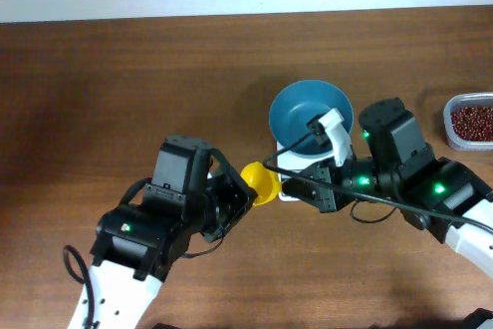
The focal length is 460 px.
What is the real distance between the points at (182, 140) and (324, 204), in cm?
19.6
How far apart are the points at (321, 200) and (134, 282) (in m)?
0.25
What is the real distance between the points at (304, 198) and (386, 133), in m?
0.18
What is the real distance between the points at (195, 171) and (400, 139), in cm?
23.9
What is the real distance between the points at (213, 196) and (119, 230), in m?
0.15
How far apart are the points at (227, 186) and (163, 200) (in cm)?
12.2
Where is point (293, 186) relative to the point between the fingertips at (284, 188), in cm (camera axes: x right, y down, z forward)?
1.3, -0.3, -0.4
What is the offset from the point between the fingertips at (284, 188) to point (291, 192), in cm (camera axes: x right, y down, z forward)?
1.1, 0.5, -1.3
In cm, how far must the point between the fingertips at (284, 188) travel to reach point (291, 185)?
1.9
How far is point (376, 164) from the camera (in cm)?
58.4
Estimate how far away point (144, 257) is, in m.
0.46
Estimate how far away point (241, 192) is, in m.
0.62
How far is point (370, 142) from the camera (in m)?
0.54
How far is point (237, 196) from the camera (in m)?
0.62
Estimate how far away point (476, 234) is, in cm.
46.7
